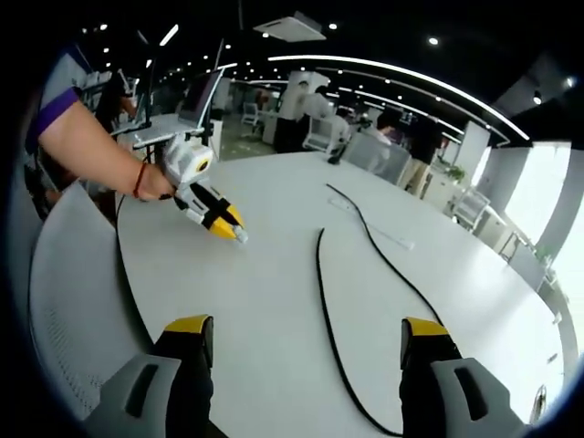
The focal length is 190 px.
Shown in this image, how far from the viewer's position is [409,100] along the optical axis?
3949 millimetres

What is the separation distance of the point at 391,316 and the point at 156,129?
3.231 feet

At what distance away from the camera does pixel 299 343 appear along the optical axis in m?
0.232

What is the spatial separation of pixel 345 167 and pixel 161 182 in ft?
3.166

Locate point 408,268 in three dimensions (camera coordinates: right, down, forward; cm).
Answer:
(26.6, 10.3, 41.9)

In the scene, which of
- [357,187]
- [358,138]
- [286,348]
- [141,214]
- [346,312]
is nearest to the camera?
[286,348]

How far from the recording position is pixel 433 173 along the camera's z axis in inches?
97.76

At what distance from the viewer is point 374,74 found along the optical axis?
3708 millimetres

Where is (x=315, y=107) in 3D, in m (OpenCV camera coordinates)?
(0.226, -1.884, 2.613)

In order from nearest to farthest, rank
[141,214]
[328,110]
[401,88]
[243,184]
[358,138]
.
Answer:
[141,214] < [243,184] < [358,138] < [328,110] < [401,88]

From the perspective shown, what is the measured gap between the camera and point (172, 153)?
22.9cm

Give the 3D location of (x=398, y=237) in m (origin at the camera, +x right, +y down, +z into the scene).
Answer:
(0.293, 0.032, 0.529)

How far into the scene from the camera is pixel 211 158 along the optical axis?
28.3 centimetres

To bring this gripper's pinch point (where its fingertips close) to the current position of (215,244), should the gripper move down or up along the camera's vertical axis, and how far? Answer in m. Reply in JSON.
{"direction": "up", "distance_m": 0.029}

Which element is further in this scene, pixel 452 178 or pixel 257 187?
pixel 452 178

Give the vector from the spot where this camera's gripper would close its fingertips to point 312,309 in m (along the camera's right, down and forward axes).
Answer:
(0.014, 0.068, 0.159)

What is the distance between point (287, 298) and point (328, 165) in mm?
846

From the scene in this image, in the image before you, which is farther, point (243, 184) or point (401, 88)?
point (401, 88)

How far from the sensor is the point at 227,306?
254 mm

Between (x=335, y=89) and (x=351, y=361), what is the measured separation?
601.3 cm

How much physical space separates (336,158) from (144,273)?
3.354ft

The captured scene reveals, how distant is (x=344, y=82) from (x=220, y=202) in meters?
5.872

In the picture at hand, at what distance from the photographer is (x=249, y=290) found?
0.287 metres

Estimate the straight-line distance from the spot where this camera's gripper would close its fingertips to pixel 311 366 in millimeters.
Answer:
146

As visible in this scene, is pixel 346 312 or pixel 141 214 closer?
pixel 346 312

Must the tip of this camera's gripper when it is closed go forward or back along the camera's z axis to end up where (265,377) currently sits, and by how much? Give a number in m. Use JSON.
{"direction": "forward", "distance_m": 0.056}

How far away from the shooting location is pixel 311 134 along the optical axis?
268.0 centimetres
